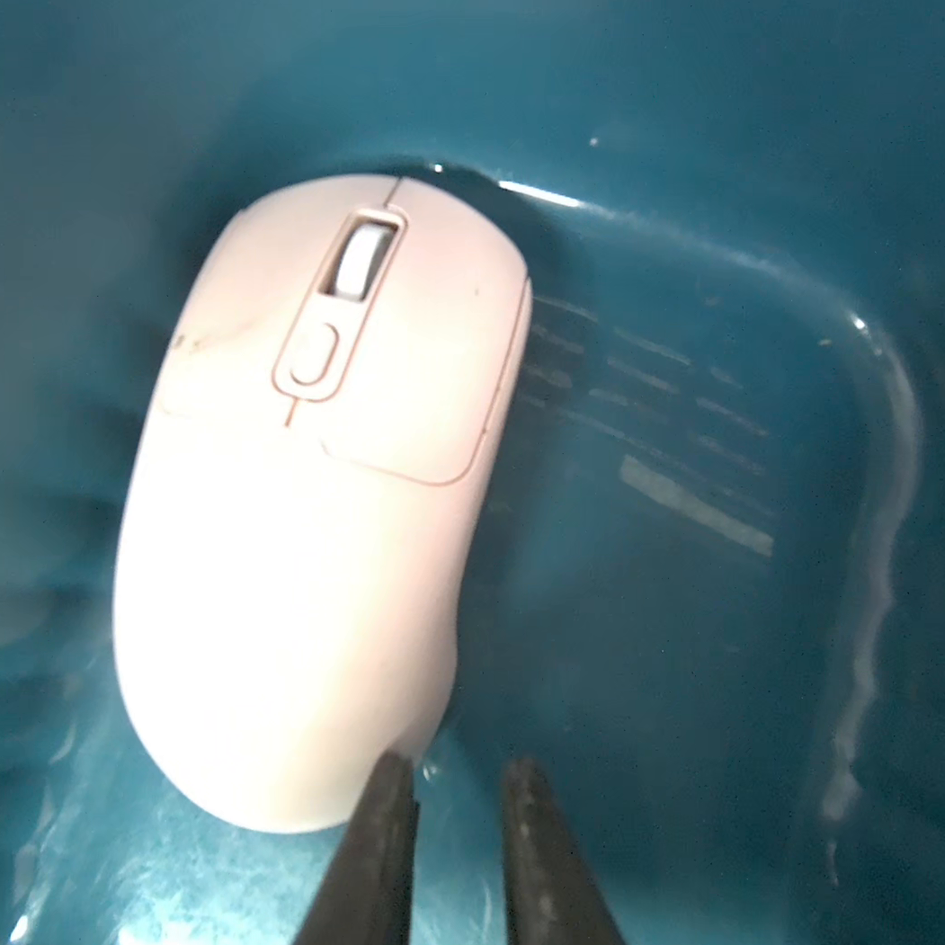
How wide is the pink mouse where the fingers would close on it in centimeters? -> 5.4 cm
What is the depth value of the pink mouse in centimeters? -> Roughly 9.1 cm from the viewpoint.
